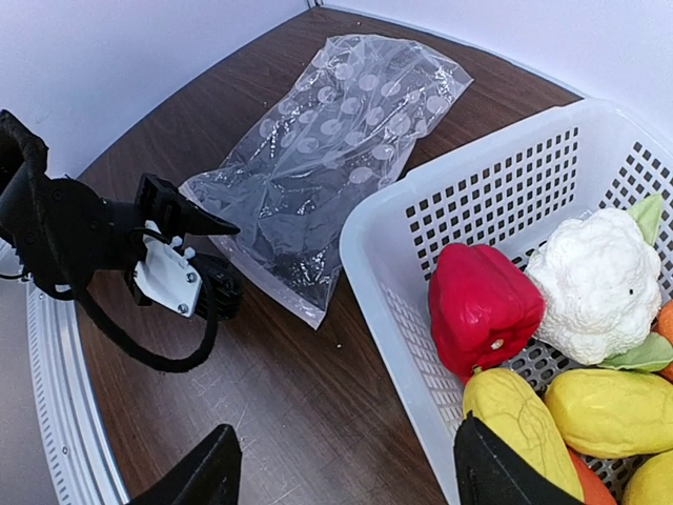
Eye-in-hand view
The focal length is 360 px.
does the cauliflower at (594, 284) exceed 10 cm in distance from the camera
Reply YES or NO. YES.
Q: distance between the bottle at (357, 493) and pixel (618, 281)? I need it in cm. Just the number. No bottle in this image.
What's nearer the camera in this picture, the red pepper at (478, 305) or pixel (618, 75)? red pepper at (478, 305)
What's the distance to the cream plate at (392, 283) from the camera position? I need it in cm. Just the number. No cream plate visible.
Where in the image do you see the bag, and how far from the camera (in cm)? (326, 158), 39.8 cm
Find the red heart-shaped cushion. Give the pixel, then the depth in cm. Not in the image.
